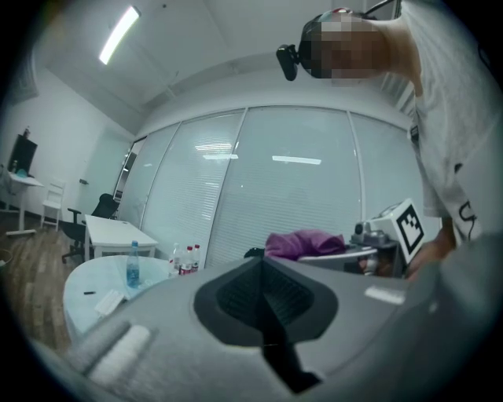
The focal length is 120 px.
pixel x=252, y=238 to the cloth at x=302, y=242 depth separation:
69.6 centimetres
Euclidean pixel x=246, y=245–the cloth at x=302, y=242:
76.1 centimetres
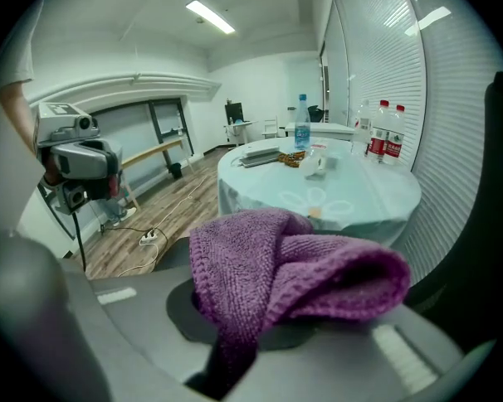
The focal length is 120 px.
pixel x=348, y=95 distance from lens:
88.6 centimetres
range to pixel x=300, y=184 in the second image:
27.4 centimetres
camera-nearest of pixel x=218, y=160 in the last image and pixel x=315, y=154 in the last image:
pixel x=315, y=154 in the last image
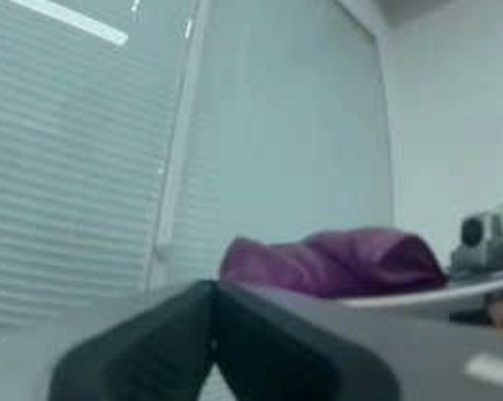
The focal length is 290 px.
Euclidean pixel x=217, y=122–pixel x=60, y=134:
37.3 centimetres
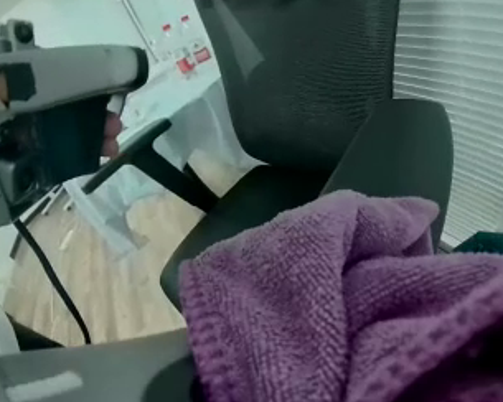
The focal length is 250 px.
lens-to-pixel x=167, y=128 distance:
59.0 centimetres
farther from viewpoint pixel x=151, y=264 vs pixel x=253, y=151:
pixel x=151, y=264
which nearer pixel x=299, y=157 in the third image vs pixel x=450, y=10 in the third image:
pixel x=299, y=157 in the third image
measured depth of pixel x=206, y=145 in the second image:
361.3 centimetres
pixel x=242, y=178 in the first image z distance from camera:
98.0 centimetres
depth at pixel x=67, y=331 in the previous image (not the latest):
6.5 centimetres
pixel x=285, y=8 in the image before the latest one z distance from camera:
93.4 centimetres
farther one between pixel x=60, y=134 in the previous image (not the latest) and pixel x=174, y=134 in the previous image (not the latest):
pixel x=174, y=134 in the previous image (not the latest)
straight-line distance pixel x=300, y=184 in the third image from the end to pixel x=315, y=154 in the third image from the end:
10.4 centimetres
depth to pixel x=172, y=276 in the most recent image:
60.0 centimetres
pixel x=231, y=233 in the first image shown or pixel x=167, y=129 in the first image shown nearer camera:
pixel x=231, y=233 in the first image shown
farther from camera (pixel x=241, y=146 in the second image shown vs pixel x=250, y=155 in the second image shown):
pixel x=241, y=146 in the second image shown
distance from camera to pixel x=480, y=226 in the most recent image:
48.8 centimetres
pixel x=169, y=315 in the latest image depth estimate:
120.1 centimetres
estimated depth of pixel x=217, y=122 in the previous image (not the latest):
69.6 centimetres
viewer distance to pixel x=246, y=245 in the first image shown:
83.8 centimetres
